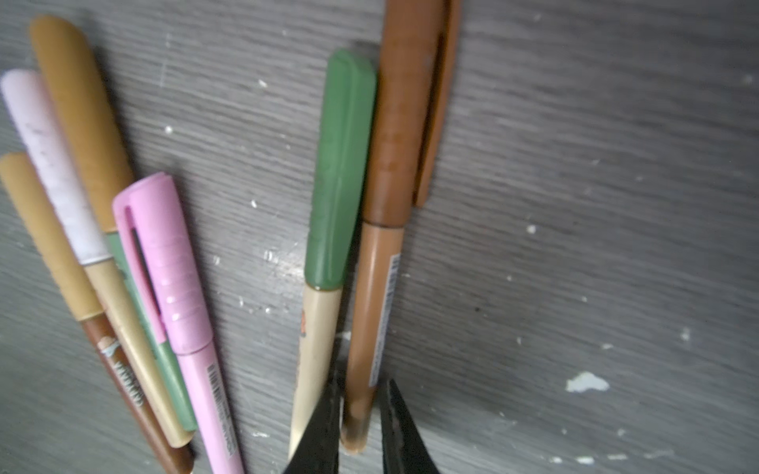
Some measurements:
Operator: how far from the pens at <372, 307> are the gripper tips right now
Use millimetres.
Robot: approx 38 mm
